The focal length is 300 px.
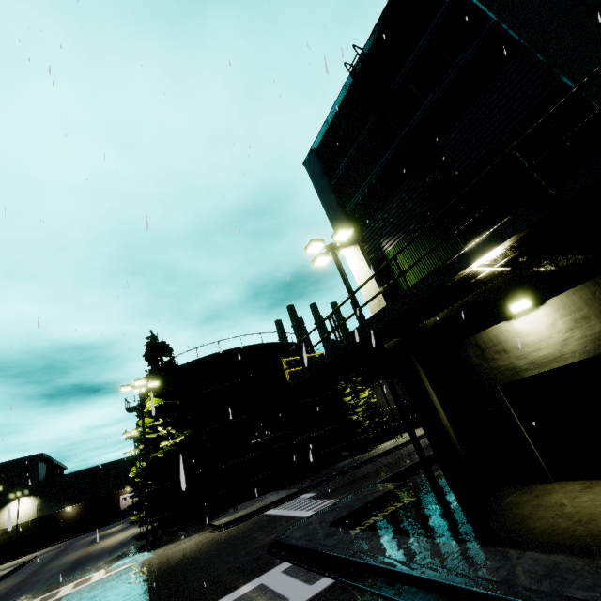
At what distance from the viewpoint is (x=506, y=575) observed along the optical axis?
4641 millimetres

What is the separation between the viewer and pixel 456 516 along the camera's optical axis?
24.1 ft

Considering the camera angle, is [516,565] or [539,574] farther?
[516,565]

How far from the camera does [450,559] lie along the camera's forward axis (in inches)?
221

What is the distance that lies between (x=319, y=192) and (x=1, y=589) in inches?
1513

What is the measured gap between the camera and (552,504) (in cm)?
629

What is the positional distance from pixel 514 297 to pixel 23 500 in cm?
8098

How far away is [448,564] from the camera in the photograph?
545cm

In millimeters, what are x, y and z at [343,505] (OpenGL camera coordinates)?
(1697, -8151, -11938)

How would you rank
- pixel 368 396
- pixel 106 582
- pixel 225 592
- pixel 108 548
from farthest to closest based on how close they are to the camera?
pixel 368 396 > pixel 108 548 > pixel 106 582 > pixel 225 592

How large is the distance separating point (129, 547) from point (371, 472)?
1812 centimetres

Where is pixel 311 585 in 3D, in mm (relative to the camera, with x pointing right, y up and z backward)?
(254, -6702, -7066)

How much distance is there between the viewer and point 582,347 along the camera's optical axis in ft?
22.0

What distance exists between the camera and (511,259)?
782 centimetres

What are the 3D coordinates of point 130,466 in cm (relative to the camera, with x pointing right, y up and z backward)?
(-3591, -3492, -6331)

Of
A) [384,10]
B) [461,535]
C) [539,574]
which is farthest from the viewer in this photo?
[384,10]

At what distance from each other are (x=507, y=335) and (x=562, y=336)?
1.17m

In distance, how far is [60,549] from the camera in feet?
135

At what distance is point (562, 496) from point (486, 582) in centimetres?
341

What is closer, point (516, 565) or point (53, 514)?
point (516, 565)

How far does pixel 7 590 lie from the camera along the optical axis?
2214cm

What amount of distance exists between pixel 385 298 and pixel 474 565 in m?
7.70

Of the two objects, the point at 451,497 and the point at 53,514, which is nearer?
the point at 451,497
